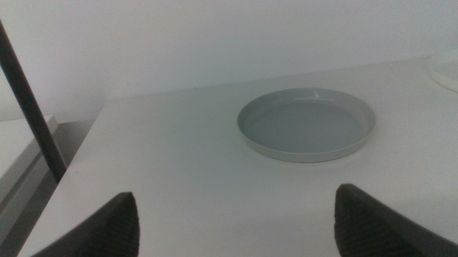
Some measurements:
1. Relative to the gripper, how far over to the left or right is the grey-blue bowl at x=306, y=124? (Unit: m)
right: 0.111 m
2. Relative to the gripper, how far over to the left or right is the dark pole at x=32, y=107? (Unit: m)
left: 0.241 m
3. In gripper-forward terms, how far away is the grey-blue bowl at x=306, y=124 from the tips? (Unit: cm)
34.6 cm
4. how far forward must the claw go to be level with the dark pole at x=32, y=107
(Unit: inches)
10.9 in
